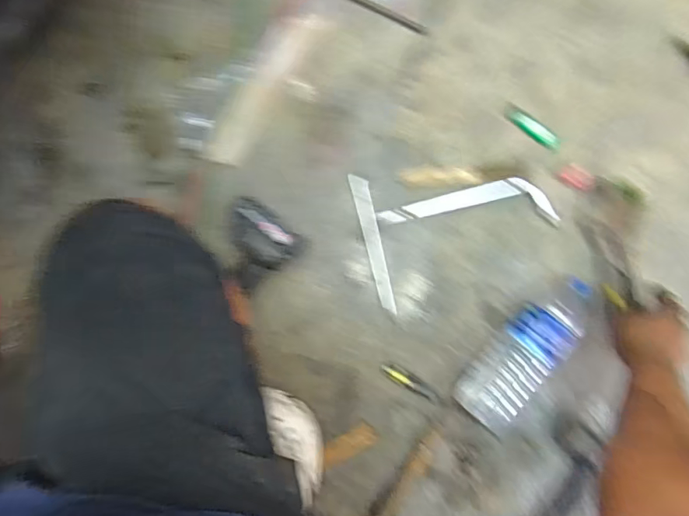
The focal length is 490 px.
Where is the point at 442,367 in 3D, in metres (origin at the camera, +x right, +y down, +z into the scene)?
(0.151, 0.169, 0.753)

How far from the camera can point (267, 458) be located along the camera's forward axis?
1.433 feet

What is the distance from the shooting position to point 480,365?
730mm

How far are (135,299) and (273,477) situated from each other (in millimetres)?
209

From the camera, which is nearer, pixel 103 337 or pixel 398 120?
pixel 103 337

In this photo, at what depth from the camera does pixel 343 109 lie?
0.79 metres

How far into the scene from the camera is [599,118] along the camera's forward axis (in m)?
0.78

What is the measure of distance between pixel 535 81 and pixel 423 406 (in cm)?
54.4

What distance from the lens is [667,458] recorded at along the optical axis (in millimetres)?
397

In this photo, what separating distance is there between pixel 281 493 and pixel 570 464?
52.0 centimetres

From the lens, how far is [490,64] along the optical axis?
0.77 m

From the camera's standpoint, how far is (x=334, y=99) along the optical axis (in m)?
0.78

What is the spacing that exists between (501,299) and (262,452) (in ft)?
1.54

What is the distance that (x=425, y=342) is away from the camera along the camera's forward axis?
30.10 inches

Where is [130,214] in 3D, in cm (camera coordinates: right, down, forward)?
(-21.3, -4.4, 48.2)

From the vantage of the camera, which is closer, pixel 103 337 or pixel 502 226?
pixel 103 337

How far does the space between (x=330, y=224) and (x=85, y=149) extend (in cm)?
41.7

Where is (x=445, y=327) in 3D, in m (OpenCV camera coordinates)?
(0.160, 0.110, 0.766)

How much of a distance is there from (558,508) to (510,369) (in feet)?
0.77

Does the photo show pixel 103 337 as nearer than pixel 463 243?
Yes

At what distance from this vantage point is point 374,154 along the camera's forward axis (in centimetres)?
78.2
